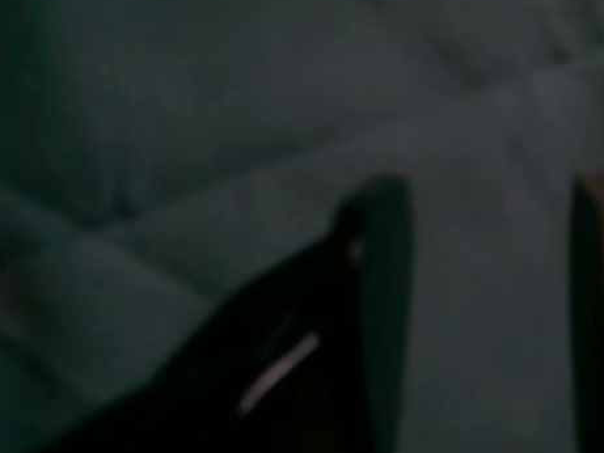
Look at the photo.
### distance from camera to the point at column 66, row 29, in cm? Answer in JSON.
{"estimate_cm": 22.1}

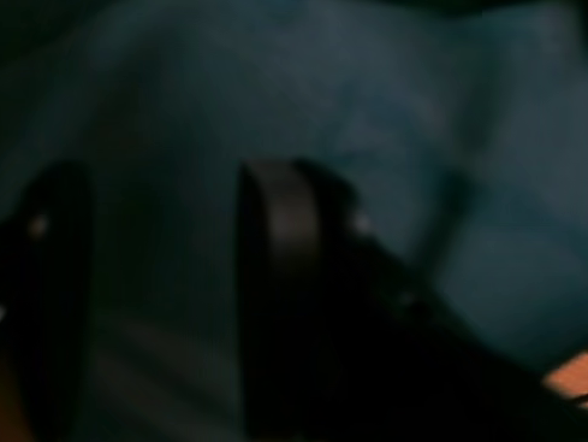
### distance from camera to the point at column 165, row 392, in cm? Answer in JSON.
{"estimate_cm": 19.5}

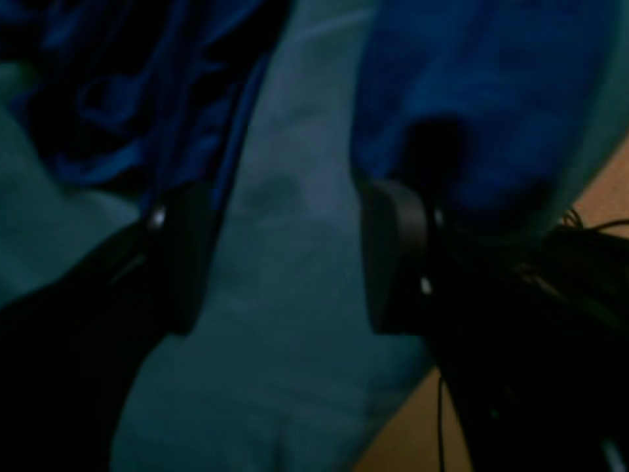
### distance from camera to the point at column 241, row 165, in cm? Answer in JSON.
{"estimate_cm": 22.3}

